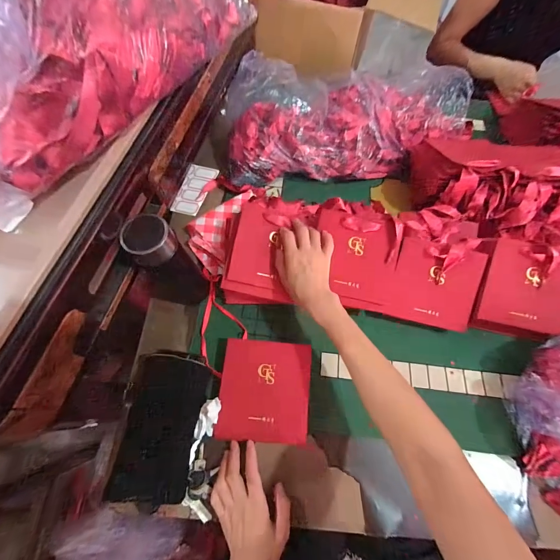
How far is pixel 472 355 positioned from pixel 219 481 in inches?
17.82

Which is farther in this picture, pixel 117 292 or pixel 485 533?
pixel 117 292

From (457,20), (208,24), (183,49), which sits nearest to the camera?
(183,49)

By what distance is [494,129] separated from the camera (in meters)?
0.758

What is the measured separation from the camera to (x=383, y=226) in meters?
0.470

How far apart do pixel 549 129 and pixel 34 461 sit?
4.946 feet

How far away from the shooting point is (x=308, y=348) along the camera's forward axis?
470 mm

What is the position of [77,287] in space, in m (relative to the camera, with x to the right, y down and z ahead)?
(-0.219, 0.008, 0.306)

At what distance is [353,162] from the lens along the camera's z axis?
0.625 metres

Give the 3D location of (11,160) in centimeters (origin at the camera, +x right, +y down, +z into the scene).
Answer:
(-22.2, -9.9, 23.4)

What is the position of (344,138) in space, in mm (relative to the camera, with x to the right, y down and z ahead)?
(142, -312, 626)

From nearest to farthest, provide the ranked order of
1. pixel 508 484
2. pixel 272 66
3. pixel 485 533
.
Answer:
pixel 485 533 → pixel 508 484 → pixel 272 66

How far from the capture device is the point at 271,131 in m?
0.580

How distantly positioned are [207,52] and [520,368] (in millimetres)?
684

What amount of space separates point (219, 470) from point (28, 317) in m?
0.319

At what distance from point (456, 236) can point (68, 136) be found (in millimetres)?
558

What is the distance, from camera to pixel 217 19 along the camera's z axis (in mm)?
424

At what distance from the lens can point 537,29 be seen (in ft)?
2.683

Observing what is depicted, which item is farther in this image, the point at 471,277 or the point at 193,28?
the point at 471,277

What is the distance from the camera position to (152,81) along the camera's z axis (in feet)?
1.014

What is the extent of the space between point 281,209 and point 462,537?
474mm

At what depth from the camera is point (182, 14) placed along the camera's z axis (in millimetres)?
334

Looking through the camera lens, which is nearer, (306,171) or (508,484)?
(508,484)
